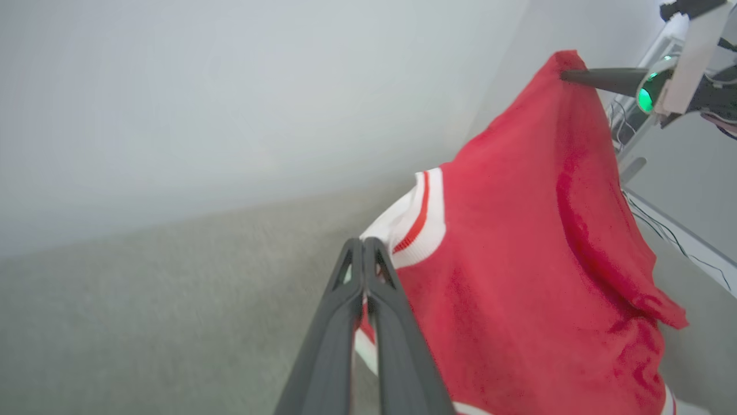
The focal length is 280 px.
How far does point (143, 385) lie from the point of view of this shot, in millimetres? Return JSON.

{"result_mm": 190}

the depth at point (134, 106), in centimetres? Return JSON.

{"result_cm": 29.7}

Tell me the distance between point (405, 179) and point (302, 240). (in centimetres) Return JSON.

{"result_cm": 32.3}

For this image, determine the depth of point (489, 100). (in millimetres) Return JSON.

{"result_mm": 569}

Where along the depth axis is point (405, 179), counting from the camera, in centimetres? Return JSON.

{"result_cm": 58.6}

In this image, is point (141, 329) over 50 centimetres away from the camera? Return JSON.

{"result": false}

